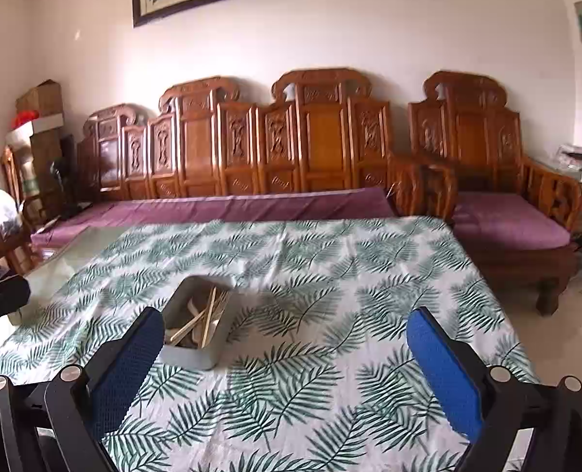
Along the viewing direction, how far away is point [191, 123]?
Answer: 157 cm
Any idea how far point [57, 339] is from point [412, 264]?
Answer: 85 cm
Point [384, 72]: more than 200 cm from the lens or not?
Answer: no
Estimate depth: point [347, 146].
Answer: 146 cm
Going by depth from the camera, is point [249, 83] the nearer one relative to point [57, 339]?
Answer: no
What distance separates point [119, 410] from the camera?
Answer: 7 cm
